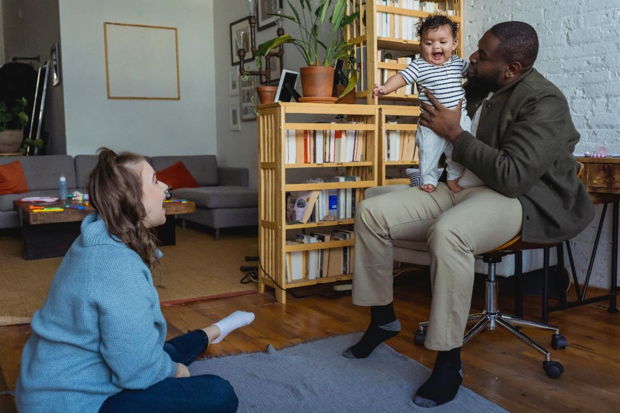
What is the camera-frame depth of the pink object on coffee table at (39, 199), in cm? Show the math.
Edges: (20, 199), (57, 199)
Actual size across the view ≈ 31.2 cm
Size in the image = 57 − 20 = 37 px
Focal length ≈ 580 px
Depth = focal length × actual size ÷ size in the image = 580 × 31.2 ÷ 37 = 489.1 cm
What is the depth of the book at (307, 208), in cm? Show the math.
Edges: (312, 190), (299, 222)
Actual size across the view ≈ 19.2 cm
Size in the image = √((312 − 299)² + (222 − 190)²) = 35 px
Depth = focal length × actual size ÷ size in the image = 580 × 19.2 ÷ 35 = 318.2 cm
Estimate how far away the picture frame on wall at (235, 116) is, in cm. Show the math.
Edges: (234, 103), (235, 131)
Actual size across the view ≈ 31.5 cm
Size in the image = √((235 − 234)² + (131 − 103)²) = 28 px
Depth = focal length × actual size ÷ size in the image = 580 × 31.5 ÷ 28 = 652.5 cm
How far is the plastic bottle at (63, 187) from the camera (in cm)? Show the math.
Edges: (63, 175), (63, 200)
Actual size across the view ≈ 22.0 cm
Size in the image = 200 − 175 = 25 px
Depth = focal length × actual size ÷ size in the image = 580 × 22.0 ÷ 25 = 510.4 cm
